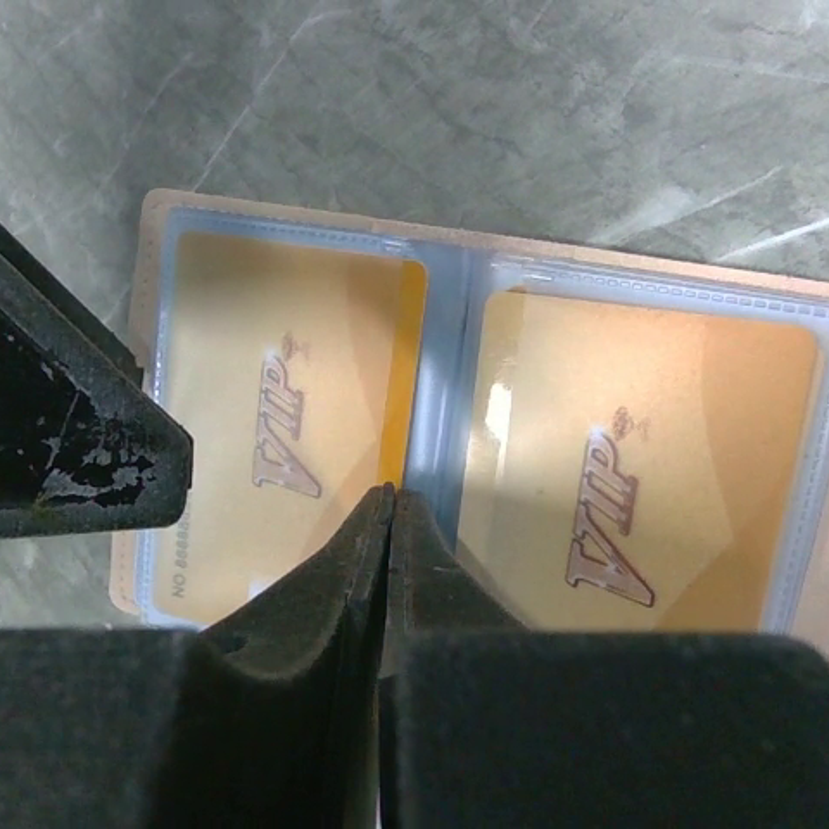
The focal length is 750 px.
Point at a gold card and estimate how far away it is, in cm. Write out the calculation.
Position in the image: (639, 413)
Edges: (469, 452), (789, 490)
Apparent size = √((789 - 469)² + (490 - 452)²) = 322 px
True size ≈ 5.5 cm
Distance = focal length × true size / apparent size = 750 × 5.5 / 322 = 12.8 cm
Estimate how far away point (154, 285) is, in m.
0.181
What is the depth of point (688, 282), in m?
0.126
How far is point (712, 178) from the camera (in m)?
0.126
